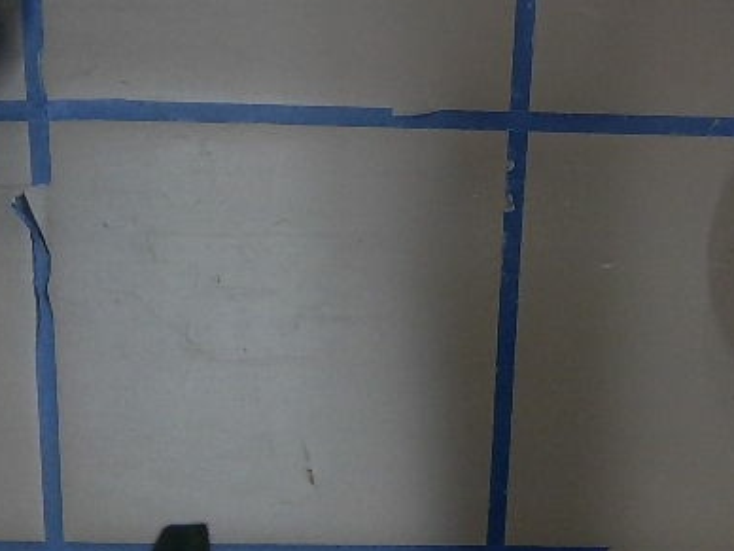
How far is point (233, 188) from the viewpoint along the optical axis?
447 mm

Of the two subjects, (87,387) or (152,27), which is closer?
(152,27)

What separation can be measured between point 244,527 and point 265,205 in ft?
0.58

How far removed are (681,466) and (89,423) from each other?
321 mm

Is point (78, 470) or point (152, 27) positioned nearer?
point (152, 27)

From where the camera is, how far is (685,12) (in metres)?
0.43

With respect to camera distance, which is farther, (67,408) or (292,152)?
(67,408)

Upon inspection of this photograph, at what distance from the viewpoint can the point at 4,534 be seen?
49.0 centimetres

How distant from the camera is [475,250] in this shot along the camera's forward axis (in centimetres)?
45.5

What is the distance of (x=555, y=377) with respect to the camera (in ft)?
1.54

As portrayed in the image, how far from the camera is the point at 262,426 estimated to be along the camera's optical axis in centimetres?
47.6

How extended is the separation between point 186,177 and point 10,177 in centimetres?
8.8

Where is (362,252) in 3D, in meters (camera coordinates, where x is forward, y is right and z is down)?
(0.455, -0.002, -0.012)

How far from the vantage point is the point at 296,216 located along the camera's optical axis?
451 millimetres

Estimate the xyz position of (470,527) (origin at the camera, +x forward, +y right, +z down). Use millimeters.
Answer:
(489, 57, 138)

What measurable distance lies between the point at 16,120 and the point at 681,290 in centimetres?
35.2

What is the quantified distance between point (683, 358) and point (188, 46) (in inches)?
12.00

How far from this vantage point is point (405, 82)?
0.43 m

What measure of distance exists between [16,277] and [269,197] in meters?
0.14

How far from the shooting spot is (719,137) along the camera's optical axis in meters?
0.44

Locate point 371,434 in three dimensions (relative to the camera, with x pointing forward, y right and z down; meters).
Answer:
(0.477, 0.003, 0.085)
